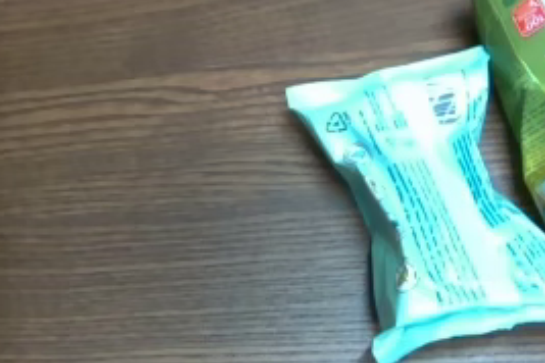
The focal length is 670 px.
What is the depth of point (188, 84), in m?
0.33
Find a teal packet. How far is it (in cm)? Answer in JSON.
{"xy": [474, 276], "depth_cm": 23.7}
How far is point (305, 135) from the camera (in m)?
0.31
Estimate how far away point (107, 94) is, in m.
0.34
